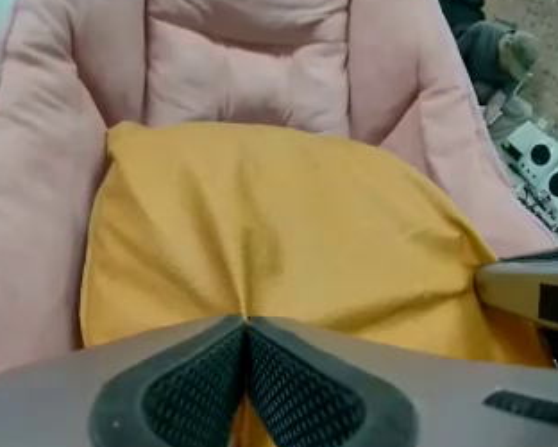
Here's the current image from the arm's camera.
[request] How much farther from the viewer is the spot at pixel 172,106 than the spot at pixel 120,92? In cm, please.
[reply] 6.1 cm
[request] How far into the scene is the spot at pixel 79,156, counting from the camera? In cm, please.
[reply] 20.0 cm
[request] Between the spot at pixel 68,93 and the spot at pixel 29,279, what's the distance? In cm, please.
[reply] 18.3 cm
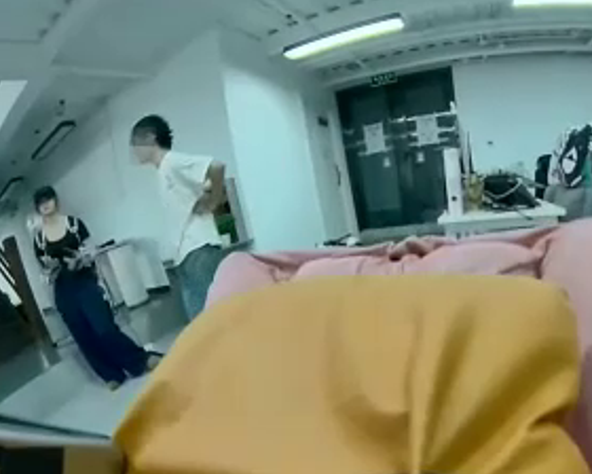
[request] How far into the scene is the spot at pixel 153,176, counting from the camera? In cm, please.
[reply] 359.6 cm
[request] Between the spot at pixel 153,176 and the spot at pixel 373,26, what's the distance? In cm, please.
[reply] 257.2 cm
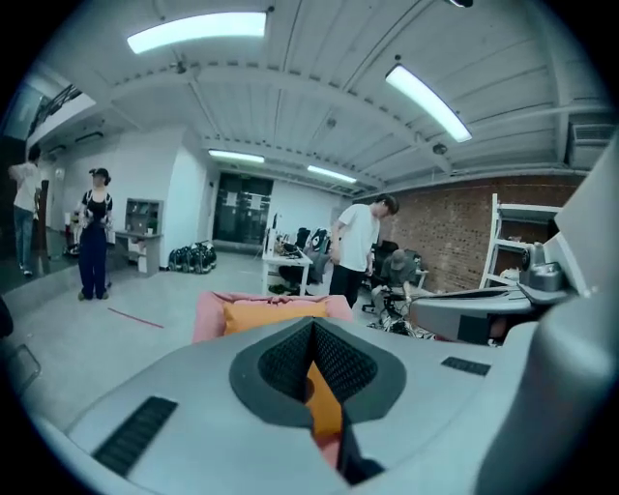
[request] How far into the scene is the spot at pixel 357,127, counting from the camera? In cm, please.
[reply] 188.9 cm
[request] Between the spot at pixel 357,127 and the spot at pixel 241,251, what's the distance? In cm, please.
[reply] 439.8 cm
